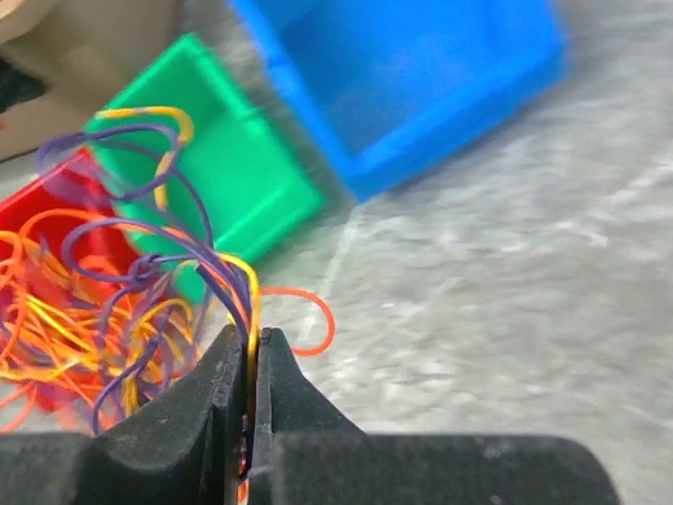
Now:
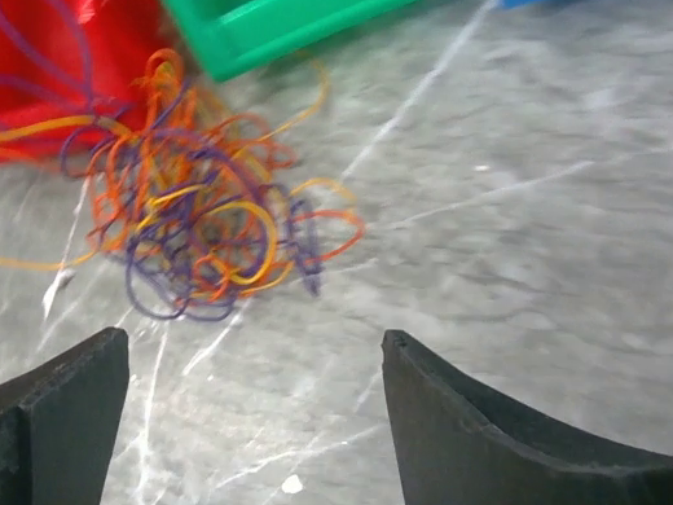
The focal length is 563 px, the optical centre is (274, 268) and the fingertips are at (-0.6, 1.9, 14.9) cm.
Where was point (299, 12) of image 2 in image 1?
[238, 244]
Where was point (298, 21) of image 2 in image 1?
[239, 250]
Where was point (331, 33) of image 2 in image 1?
[265, 250]
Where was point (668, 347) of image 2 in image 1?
[559, 384]
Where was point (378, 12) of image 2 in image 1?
[289, 230]
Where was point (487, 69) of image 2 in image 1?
[371, 242]
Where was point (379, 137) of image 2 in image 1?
[316, 308]
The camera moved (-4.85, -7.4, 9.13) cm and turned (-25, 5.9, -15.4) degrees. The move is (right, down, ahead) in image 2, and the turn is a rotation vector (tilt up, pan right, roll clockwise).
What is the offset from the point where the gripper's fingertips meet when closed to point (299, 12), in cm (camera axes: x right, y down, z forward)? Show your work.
In image 1: (238, 244)
Lens distortion: small
Without the rotation = (238, 244) rotated by (25, -5.9, 15.4) degrees = (216, -43)
Disparity in x = 216 - 299 = -83 px
Pixels from centre = 216 - 274 = -58 px
Depth = (focal length * move right - pixels from centre * move ahead) / disparity = (563 * (-4.85) - (-58) * 9.13) / (-83) = (-2730.55 - (-529.54)) / (-83) = -2201.01 / (-83) = 26.5 cm
Right of the camera = (x - centre x) * depth / focal length = (299 - 274) * 26.5 / 563 = 1.2 cm
Down from the camera = (y - centre y) * depth / focal length = (12 - 268) * 26.5 / 563 = -12.0 cm
Offset = (right, down, depth) - fingertips = (1.2, -12.0, 26.5) - (-0.6, 1.9, 14.9) = (1.8, -13.9, 11.6) cm
Between the fingers? no
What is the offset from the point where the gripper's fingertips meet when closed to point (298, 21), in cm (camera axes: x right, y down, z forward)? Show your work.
In image 1: (239, 250)
Lens distortion: small
Without the rotation = (239, 250) rotated by (25, -5.9, 15.4) degrees = (215, -35)
Disparity in x = 215 - 298 = -83 px
Pixels from centre = 215 - 274 = -59 px
Depth = (focal length * move right - pixels from centre * move ahead) / disparity = (563 * (-4.85) - (-59) * 9.13) / (-83) = (-2730.55 - (-538.67)) / (-83) = -2191.88 / (-83) = 26.4 cm
Right of the camera = (x - centre x) * depth / focal length = (298 - 274) * 26.4 / 563 = 1.1 cm
Down from the camera = (y - centre y) * depth / focal length = (21 - 268) * 26.4 / 563 = -11.6 cm
Offset = (right, down, depth) - fingertips = (1.1, -11.6, 26.4) - (-0.6, 1.9, 14.9) = (1.7, -13.5, 11.5) cm
Between the fingers? no
